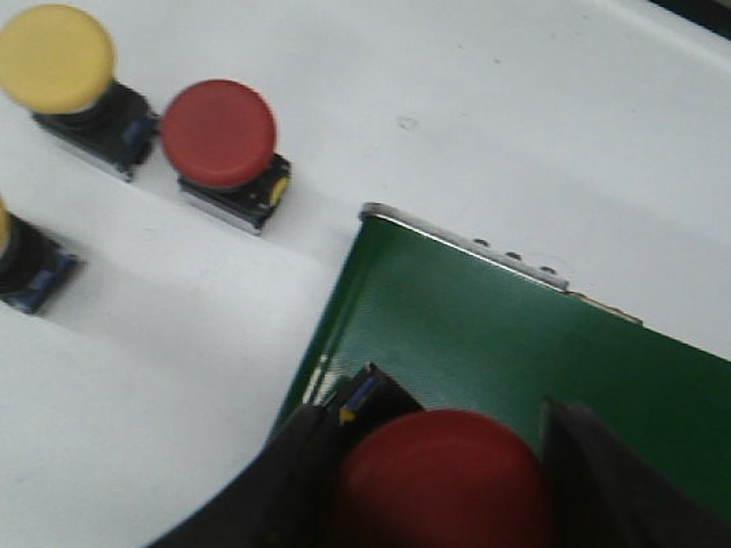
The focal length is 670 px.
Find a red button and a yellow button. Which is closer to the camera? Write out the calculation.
Red button: at (439, 533), depth ≈ 10.2 cm
Yellow button: at (55, 57), depth ≈ 22.7 cm
Depths: 10.2 < 22.7
Closer to the camera: red button
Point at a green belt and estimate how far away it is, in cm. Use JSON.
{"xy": [709, 411], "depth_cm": 25.3}
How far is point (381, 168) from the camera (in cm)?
31.6
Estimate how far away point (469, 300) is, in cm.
24.3
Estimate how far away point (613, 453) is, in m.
0.09
